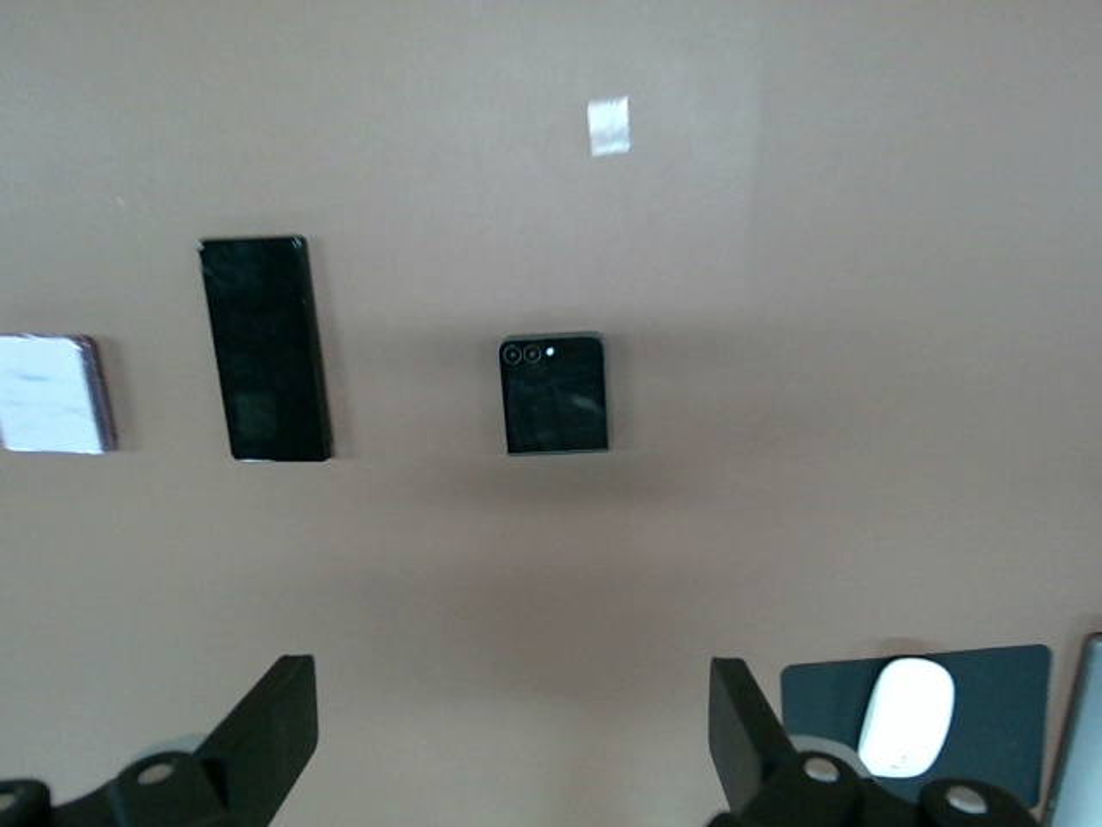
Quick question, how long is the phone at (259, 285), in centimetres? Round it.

around 16 centimetres

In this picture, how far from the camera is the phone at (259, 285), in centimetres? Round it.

around 45 centimetres

